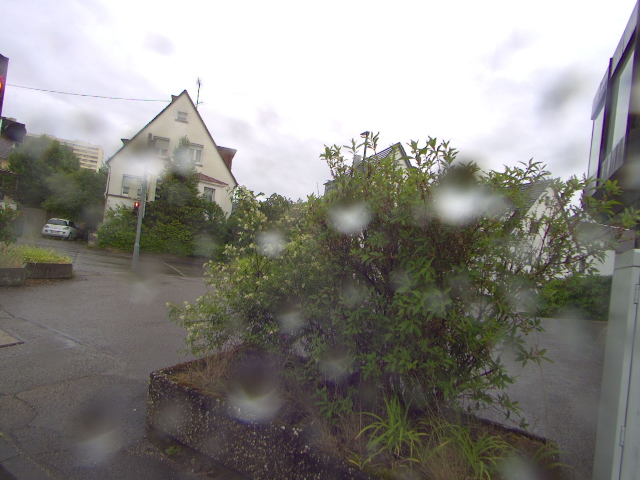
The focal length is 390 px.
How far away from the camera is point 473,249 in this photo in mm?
2035

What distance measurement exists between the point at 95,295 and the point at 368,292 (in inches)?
256

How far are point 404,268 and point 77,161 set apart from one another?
4472 centimetres

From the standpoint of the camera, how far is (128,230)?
23.4 meters

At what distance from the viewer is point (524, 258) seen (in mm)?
2525

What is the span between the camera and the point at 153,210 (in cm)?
2413

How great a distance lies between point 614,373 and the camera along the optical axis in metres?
5.80

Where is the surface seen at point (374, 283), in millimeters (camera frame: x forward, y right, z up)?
(2506, 343, -268)

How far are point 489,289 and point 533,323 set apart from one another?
0.32 m

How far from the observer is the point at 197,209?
25176 millimetres

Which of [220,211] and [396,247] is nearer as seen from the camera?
[396,247]

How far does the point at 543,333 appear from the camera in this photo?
2046 millimetres

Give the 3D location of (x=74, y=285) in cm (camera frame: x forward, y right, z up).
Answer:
(808, -515, -91)

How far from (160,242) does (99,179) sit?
10.2 metres

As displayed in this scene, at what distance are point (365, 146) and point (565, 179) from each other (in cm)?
130

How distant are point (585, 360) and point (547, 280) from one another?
5.20 meters

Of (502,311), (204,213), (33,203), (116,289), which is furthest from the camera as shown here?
(33,203)

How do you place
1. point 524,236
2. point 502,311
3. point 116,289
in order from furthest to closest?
point 116,289
point 524,236
point 502,311

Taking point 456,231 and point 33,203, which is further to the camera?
point 33,203

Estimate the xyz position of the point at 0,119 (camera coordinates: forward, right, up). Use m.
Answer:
(5.33, -4.41, 1.59)

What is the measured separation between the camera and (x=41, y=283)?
768 cm

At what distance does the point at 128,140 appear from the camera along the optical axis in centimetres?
2960

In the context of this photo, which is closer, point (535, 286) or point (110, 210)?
point (535, 286)
